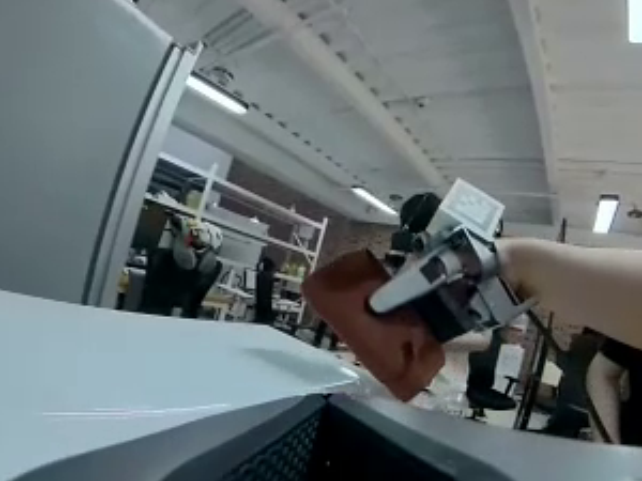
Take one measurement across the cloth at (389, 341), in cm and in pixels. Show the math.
Real size ≈ 15.5 cm
Edge pixels: (329, 262), (424, 388)
Apparent size = √((424 − 329)² + (388 − 262)²) = 158 px
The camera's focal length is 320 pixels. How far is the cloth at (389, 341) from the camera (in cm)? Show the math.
Distance = focal length × real size / apparent size = 320 × 15.5 / 158 = 31.4 cm
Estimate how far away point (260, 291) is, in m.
3.122
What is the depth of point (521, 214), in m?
3.968
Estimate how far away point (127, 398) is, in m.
0.174
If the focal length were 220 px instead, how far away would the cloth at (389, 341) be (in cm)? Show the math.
Distance = focal length × real size / apparent size = 220 × 15.5 / 158 = 21.6 cm
